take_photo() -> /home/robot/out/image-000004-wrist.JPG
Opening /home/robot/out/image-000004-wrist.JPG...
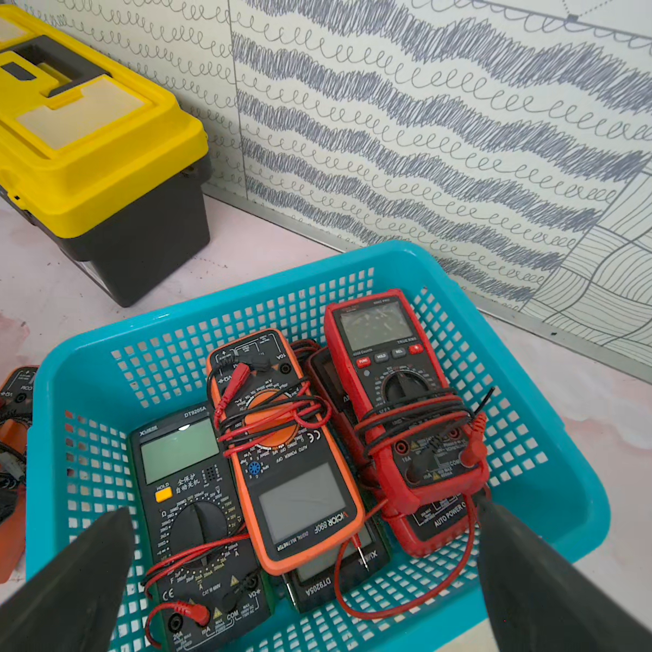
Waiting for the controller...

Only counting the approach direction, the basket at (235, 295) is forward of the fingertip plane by 23.4 centimeters.
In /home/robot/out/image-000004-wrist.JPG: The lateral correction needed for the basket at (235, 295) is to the left.
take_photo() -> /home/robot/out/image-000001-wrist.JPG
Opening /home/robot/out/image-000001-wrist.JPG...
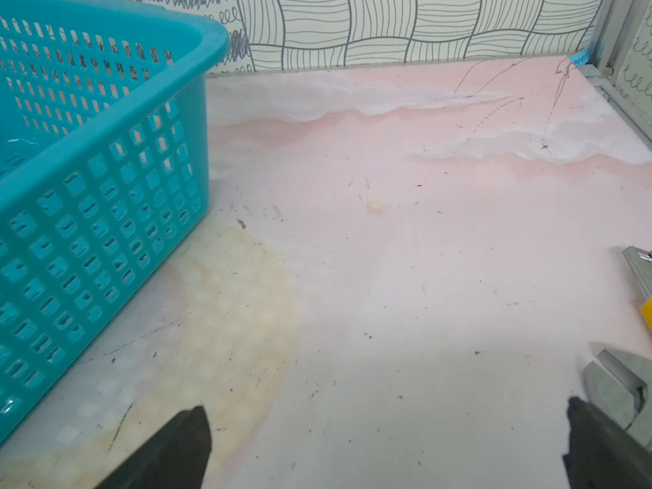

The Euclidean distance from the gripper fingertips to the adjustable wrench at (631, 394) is 13.9 centimeters.
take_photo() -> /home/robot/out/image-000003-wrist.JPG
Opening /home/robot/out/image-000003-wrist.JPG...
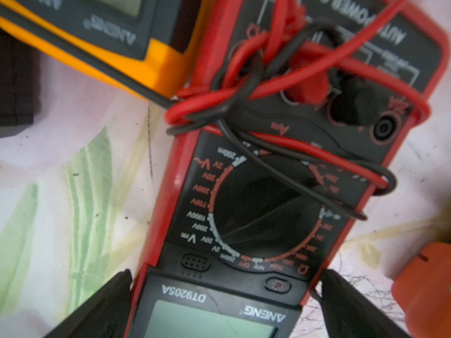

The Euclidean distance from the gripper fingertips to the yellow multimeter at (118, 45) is 10.0 centimeters.
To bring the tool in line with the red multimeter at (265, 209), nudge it right.
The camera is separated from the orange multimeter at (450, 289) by 10.2 centimeters.
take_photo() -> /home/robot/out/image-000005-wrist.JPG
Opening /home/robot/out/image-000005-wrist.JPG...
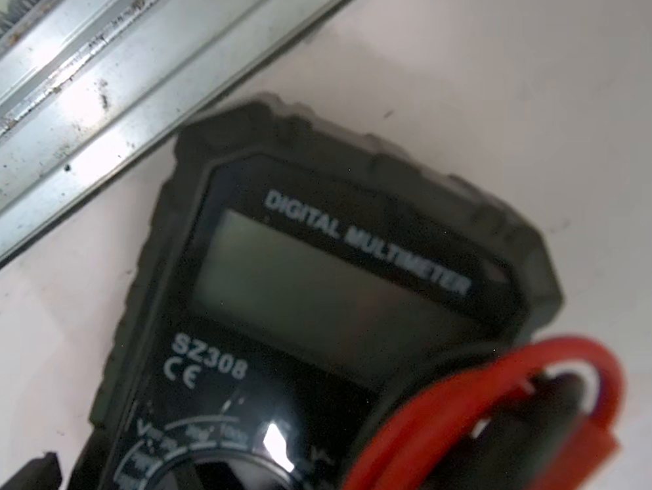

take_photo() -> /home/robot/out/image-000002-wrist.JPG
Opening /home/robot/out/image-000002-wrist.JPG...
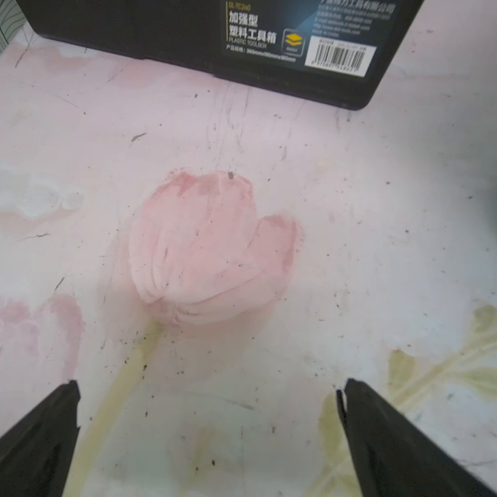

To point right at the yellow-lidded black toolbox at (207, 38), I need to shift 0.3 centimeters to the left and 12.2 centimeters up.
